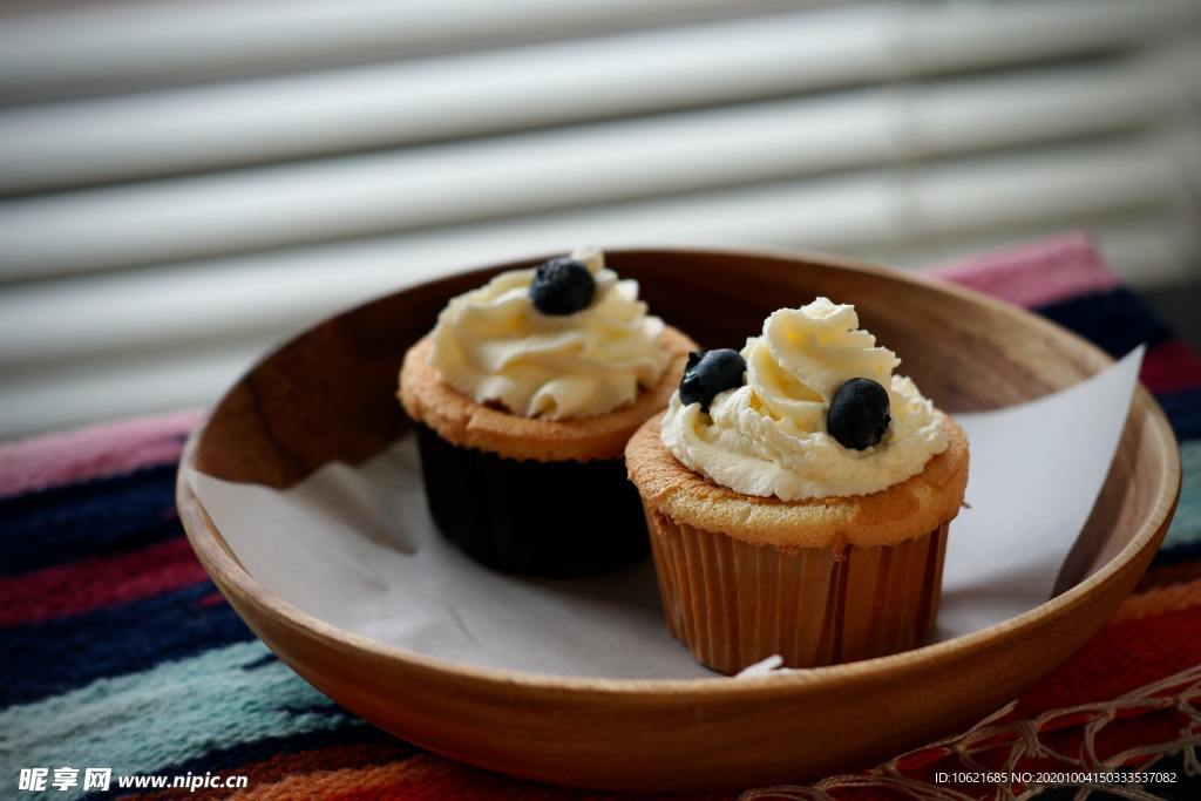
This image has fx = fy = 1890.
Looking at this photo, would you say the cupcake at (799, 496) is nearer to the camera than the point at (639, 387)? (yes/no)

Yes

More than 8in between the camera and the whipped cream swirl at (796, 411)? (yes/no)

Yes

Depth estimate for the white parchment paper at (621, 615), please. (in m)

0.467

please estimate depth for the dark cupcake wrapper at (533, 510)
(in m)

0.481

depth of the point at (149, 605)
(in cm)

48.1

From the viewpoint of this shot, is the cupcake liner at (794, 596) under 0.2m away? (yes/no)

No

